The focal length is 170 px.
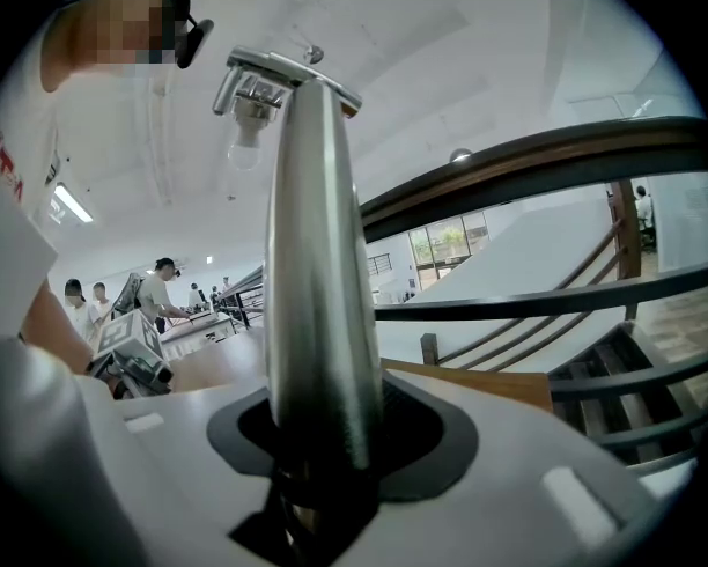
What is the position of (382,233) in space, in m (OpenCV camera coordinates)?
(0.055, -0.097, 0.329)

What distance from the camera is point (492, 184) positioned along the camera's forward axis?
185mm

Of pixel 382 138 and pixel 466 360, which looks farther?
pixel 382 138

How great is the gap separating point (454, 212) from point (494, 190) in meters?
0.067

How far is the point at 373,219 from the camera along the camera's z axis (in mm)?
321

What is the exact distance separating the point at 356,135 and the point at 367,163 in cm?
102.8

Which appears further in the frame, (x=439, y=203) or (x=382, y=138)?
(x=382, y=138)

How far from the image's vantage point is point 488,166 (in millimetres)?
176

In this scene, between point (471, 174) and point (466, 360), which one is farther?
point (466, 360)

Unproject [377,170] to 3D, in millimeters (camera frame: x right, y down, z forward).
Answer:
(674, -3145, 4394)

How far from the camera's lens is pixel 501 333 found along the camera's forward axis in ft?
4.454

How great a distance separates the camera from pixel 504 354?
1.319 metres

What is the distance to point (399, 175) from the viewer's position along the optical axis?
15.382 ft

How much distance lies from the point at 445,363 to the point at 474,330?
0.500m

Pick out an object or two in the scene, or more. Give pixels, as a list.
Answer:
- tapered stem (316, 281)
- black railing (536, 148)

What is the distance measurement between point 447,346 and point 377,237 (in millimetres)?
1833

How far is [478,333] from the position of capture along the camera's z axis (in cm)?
151.2

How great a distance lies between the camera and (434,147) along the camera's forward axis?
3.508 m
